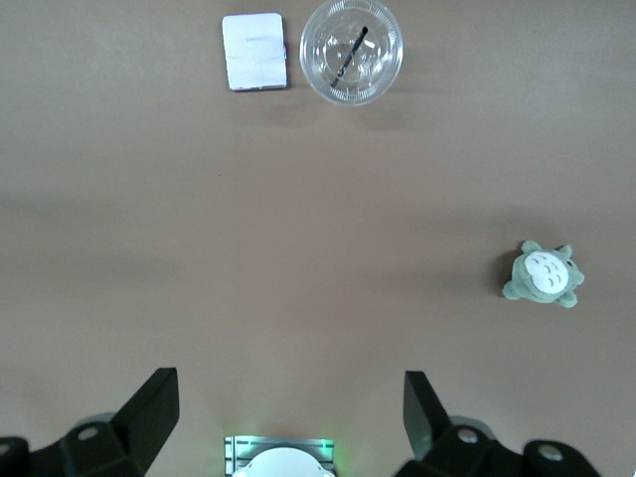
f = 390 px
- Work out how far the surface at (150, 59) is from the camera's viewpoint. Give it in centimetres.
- It's 49.4 cm away.
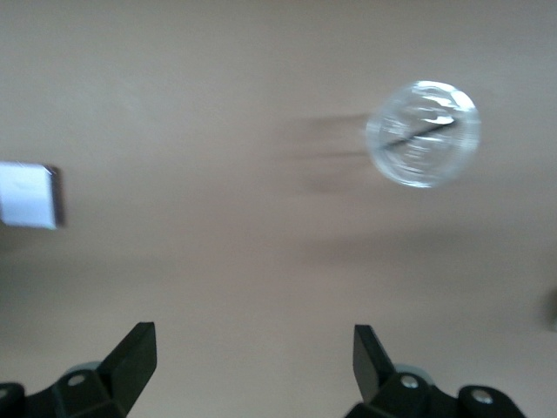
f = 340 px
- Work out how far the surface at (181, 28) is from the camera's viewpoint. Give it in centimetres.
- It's 42.5 cm away.
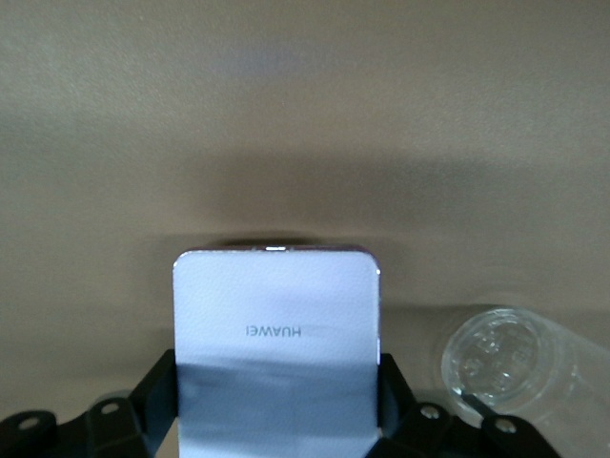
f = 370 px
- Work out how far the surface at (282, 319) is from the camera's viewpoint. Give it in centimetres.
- It's 12.9 cm away.
